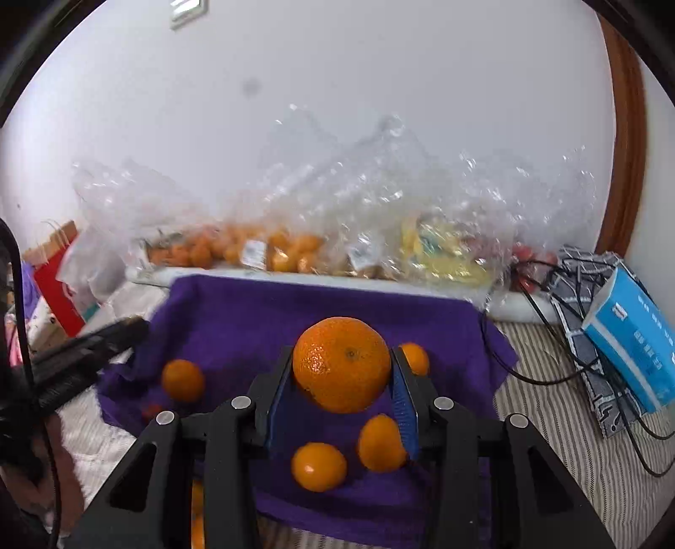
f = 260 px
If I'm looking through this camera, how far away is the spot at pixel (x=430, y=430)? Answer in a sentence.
The estimated depth of the spot at pixel (x=430, y=430) from the camera is 6.8 centimeters.
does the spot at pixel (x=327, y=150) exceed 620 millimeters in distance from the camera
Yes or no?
No.
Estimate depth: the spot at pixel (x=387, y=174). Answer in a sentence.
Measured from the camera, the spot at pixel (x=387, y=174) is 30.5 centimeters away.
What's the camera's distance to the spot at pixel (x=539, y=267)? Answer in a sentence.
The spot at pixel (x=539, y=267) is at a depth of 24.3 centimeters.
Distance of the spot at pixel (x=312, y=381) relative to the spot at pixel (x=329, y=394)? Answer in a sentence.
Between the spot at pixel (x=329, y=394) and the spot at pixel (x=312, y=381), the distance is 0.8 centimeters.
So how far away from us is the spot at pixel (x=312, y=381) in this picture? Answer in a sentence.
Measured from the camera, the spot at pixel (x=312, y=381) is 9.5 centimeters away.
